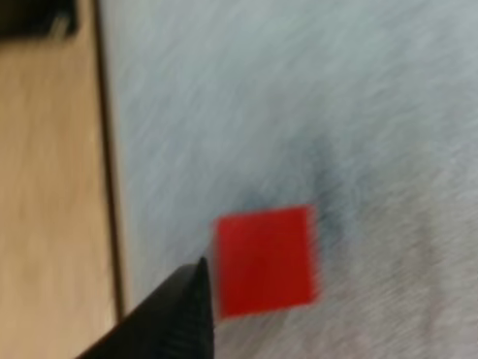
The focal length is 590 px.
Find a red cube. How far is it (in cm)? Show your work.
Position in the image: (266, 247)
Edge pixels: (264, 210), (270, 310)
Size in the image = √((270 − 264)² + (310 − 210)²) = 100 px
Real size ≈ 4.5 cm
Distance from the camera = focal length × real size / size in the image = 590 × 4.5 / 100 = 26.6 cm
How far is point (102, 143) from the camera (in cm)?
31.8
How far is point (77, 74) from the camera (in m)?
0.320
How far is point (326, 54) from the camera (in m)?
0.338
